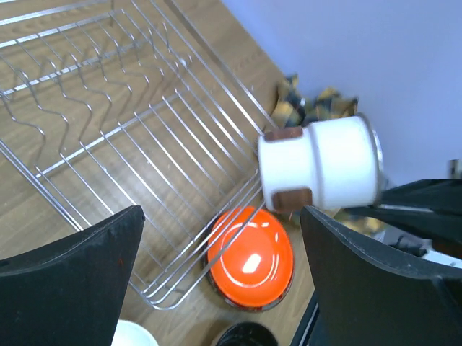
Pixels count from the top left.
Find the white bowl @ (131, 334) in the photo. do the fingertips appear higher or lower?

higher

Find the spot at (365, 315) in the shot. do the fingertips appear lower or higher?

higher

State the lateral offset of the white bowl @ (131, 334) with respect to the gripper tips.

left 110 millimeters

